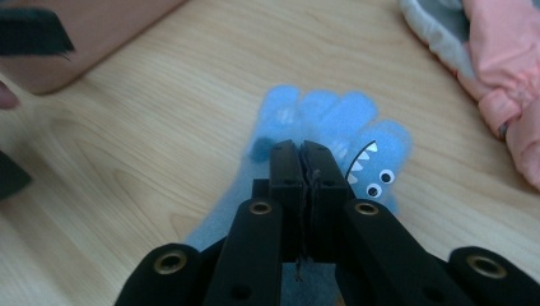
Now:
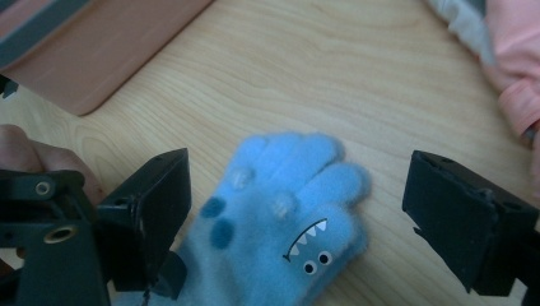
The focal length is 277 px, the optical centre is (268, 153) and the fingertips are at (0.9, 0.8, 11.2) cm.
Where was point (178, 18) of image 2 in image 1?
[165, 3]
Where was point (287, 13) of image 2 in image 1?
[283, 16]
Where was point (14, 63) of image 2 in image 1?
out of view
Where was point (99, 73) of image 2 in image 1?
[76, 47]
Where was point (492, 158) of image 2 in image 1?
[474, 146]
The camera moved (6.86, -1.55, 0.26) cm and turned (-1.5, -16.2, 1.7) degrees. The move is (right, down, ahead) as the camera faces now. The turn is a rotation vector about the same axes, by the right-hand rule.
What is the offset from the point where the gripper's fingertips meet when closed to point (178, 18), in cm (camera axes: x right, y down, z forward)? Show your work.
In image 1: (165, 3)
Lens distortion: small
With the camera's turn undone = (165, 3) rotated by (1.5, 16.2, -1.7) degrees = (243, 5)
Parallax in x = 243 - 178 = 65 px
Pixels from centre = 243 - 268 = -25 px
Depth = (focal length * move right - pixels from centre * move ahead) / parallax = (277 * 6.86 - (-25) * 0.26) / 65 = (1900.22 - (-6.5)) / 65 = 1906.72 / 65 = 29.3 cm
Right of the camera: about -9.6 cm
Down from the camera: about -14.5 cm
Offset = (right, down, depth) - fingertips = (-9.6, -14.5, 29.3) - (0.9, 0.8, 11.2) = (-10.5, -15.3, 18.1) cm
Between the fingers? no
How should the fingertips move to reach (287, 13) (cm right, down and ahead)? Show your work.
In image 1: (283, 16)
Lens distortion: small
With the camera's turn undone = (283, 16) rotated by (1.5, 16.2, -1.7) degrees = (361, -3)
Parallax in x = 361 - 287 = 74 px
Pixels from centre = 361 - 268 = 93 px
Depth = (focal length * move right - pixels from centre * move ahead) / parallax = (277 * 6.86 - 93 * 0.26) / 74 = (1900.22 - 24.18) / 74 = 1876.04 / 74 = 25.4 cm
Right of the camera = (x - centre x) * depth / focal length = (287 - 268) * 25.4 / 277 = 1.7 cm
Down from the camera = (y - centre y) * depth / focal length = (13 - 153) * 25.4 / 277 = -12.8 cm
Offset = (right, down, depth) - fingertips = (1.7, -12.8, 25.4) - (0.9, 0.8, 11.2) = (0.8, -13.6, 14.2) cm
Between the fingers? no
